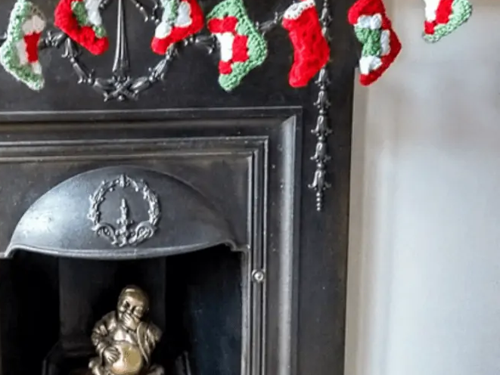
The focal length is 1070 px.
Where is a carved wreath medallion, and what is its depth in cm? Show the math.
Position in the image: (124, 221)
Opposite edges: (97, 189), (151, 237)
Apparent size = sqrt((151 - 97)^2 + (237 - 189)^2) = 72 px
Real size ≈ 12.0 cm
Depth = focal length * real size / apparent size = 1070 * 12.0 / 72 = 178.3 cm
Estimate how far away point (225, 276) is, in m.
1.95
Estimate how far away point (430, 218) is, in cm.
189.8
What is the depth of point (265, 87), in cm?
178.4
